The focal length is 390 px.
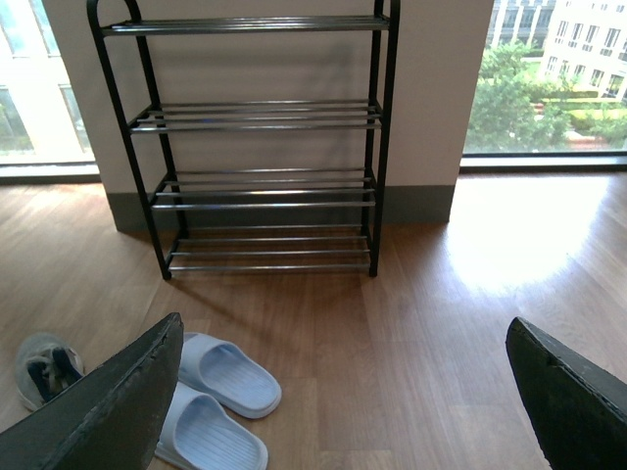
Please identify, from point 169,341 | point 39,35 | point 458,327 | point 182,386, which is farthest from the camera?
point 39,35

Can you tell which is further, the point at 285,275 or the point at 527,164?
the point at 527,164

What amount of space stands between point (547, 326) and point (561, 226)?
450 mm

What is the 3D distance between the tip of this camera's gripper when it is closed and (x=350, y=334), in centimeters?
68.8

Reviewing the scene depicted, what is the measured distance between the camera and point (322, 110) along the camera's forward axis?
34.96 inches

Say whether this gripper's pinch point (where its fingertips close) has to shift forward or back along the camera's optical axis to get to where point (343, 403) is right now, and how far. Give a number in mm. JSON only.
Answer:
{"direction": "forward", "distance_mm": 545}

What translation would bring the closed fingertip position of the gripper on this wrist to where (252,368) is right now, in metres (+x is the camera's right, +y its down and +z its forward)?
(-0.113, 0.199, 0.569)

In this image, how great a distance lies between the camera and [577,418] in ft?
0.245

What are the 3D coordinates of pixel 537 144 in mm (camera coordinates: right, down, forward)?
(805, -344, 1394)

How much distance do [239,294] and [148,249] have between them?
31.7 centimetres

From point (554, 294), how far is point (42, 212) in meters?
1.400

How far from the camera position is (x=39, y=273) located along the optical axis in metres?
0.920

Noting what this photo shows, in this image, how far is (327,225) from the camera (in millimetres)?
1067

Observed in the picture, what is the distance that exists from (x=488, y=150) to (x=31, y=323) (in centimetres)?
144.0

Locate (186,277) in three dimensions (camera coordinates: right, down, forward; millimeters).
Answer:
(-296, 88, 907)

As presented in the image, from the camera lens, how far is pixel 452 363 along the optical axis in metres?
0.704

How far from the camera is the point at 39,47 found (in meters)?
1.219

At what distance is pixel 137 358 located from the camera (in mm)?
77

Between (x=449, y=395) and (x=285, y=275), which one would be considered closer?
(x=449, y=395)

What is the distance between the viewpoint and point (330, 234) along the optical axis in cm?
106.3

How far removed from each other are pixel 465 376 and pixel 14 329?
2.858ft

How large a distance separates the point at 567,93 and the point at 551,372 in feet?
5.126

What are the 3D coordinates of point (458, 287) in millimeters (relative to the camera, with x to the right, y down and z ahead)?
(325, 107, 877)

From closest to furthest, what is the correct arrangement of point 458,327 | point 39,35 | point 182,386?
point 182,386
point 458,327
point 39,35

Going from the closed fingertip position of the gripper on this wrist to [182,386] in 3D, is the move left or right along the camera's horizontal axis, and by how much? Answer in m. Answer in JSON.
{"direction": "left", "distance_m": 0.207}

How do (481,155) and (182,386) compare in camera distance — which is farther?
(481,155)

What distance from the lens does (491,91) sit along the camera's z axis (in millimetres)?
1300
